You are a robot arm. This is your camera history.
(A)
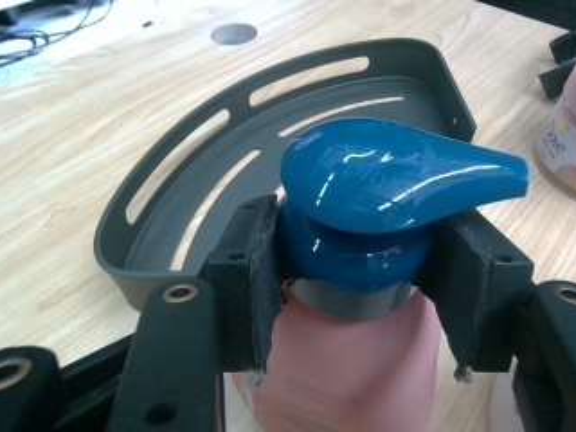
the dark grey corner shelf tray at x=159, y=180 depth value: 28.0 cm
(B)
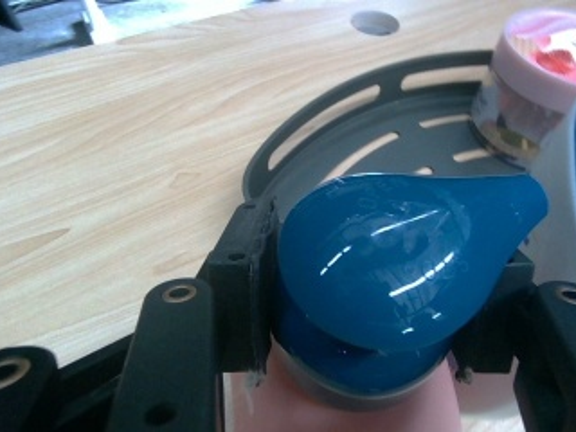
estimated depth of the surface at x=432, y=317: 6.8 cm
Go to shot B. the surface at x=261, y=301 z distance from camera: 8.2 cm
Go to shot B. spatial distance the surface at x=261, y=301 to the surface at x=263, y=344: 1.0 cm
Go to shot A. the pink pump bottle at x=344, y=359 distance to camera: 9.9 cm
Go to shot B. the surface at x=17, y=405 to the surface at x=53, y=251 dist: 20.5 cm
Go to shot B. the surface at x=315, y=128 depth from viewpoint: 28.5 cm
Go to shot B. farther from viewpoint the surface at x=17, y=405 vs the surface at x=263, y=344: the surface at x=263, y=344
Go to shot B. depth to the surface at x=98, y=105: 31.1 cm
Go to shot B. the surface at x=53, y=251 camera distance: 23.3 cm
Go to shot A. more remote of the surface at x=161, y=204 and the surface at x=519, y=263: the surface at x=161, y=204
